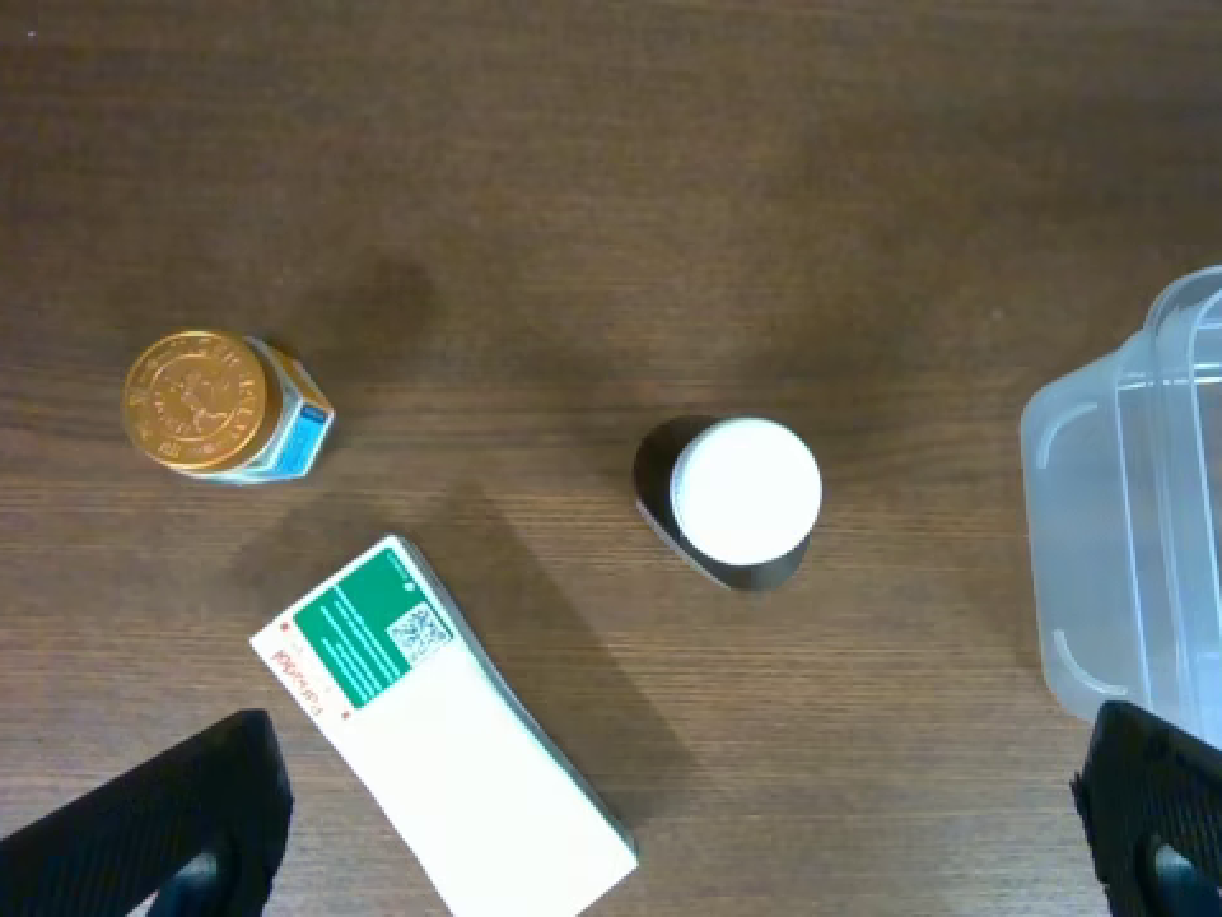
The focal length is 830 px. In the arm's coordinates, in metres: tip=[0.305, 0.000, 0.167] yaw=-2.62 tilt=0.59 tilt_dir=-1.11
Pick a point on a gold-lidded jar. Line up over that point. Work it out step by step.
Gold-lidded jar: pixel (199, 383)
Going straight down, the gripper lands at: (665, 634)
Error right in the image ~ -0.126 m
Error up in the image ~ 0.069 m
Image right, in the arm's axes = (cos(yaw), sin(yaw)) = (cos(-2.62), sin(-2.62)) = (-0.867, -0.498)
Image up, in the arm's axes = (-sin(yaw), cos(yaw)) = (0.498, -0.867)
Move = error right * image right + error up * image up = -0.126 * (-0.867, -0.498) + 0.069 * (0.498, -0.867) = (0.144, 0.003) m
New position = tip + move = (0.305, 0.000) + (0.144, 0.003) = (0.449, 0.003) m
Length of the move = sqrt(0.144**2 + 0.003**2) = 0.144 m
Lined up to begin with (within 0.02 m)? 0.144 >= 0.02, so no
